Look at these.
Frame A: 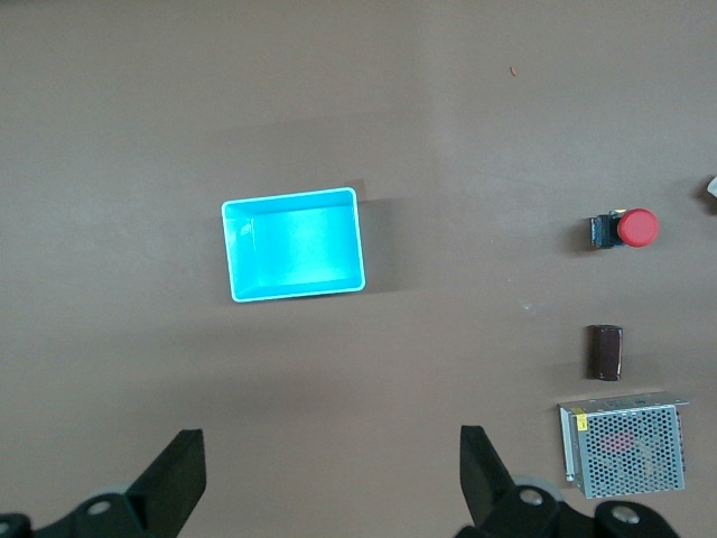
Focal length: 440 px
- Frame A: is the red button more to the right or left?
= right
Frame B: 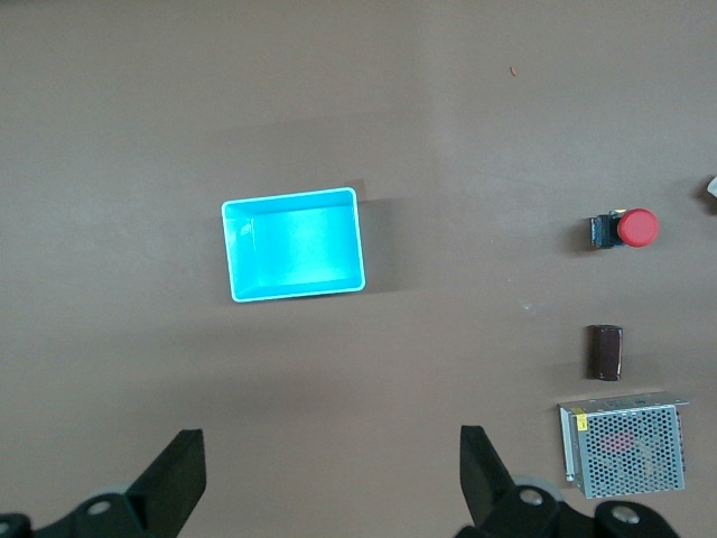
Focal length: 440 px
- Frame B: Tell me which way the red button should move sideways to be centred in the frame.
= left
